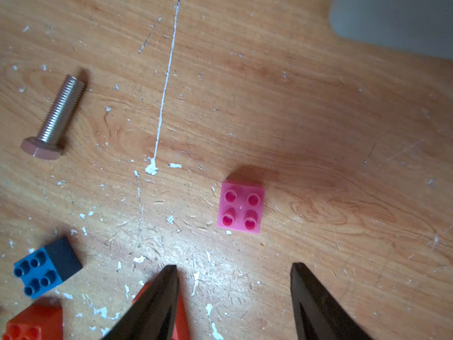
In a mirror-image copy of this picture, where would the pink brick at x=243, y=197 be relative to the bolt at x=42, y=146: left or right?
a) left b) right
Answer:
a) left
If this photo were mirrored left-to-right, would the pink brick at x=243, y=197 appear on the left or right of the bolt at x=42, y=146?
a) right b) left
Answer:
b) left
